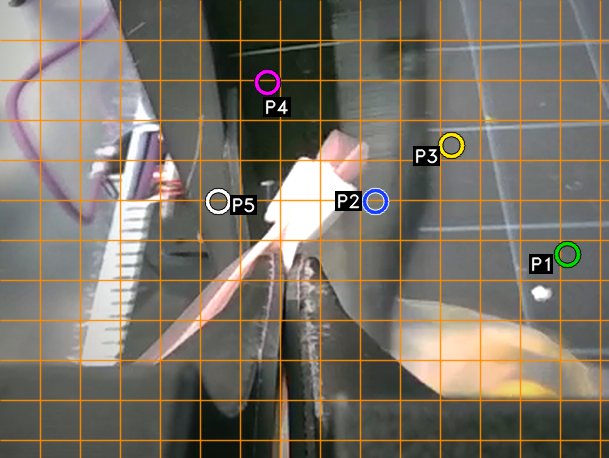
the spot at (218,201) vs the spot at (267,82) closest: The spot at (218,201).
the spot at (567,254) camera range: 19.8 in.
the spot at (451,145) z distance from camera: 22.5 in.
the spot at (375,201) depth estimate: 6.1 in.
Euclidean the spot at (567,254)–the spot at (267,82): 15.1 in.
